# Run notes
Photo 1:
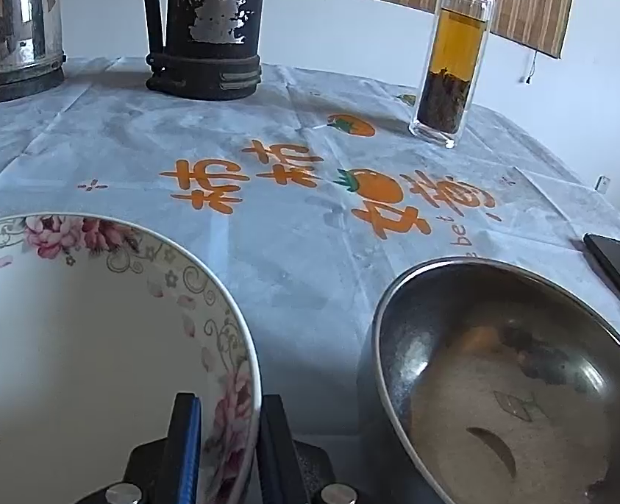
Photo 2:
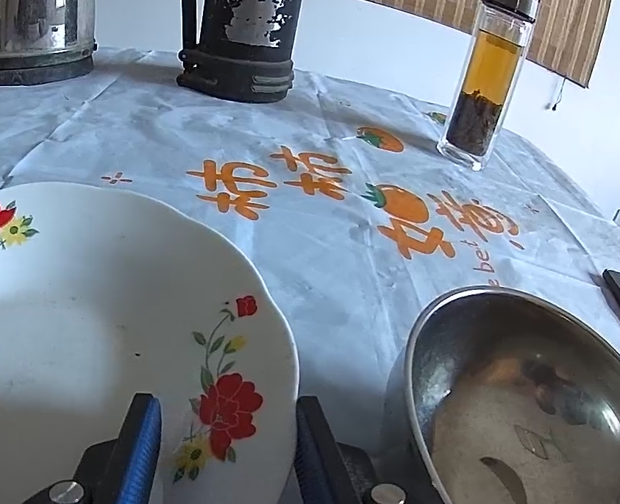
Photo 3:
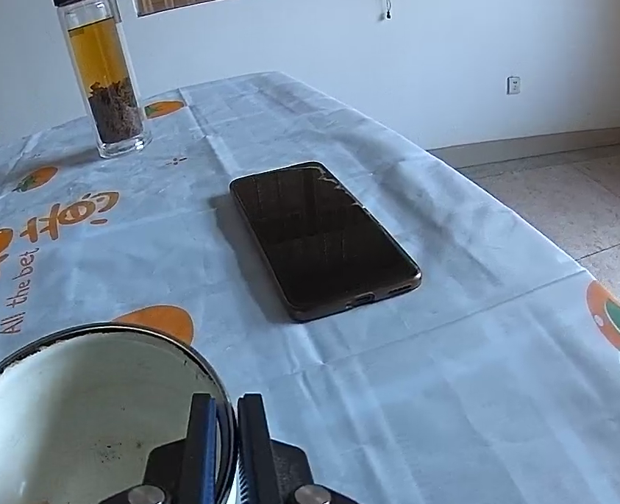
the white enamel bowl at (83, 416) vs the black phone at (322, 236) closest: The white enamel bowl
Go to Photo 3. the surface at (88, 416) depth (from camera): 14.4 cm
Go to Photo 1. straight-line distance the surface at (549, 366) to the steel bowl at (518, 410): 2.2 cm
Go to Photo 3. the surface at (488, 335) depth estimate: 20.1 cm
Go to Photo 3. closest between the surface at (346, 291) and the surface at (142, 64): The surface at (346, 291)
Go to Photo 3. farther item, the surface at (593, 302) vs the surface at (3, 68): The surface at (3, 68)
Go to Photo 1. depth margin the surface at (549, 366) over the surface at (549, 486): 2.5 cm
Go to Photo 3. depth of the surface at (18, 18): 128.1 cm
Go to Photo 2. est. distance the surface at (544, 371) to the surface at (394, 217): 18.6 cm
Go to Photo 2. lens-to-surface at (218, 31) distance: 43.8 cm
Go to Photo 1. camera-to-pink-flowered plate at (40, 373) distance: 13.9 cm
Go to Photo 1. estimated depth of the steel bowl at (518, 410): 15.5 cm
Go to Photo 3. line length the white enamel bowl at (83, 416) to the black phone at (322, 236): 16.9 cm
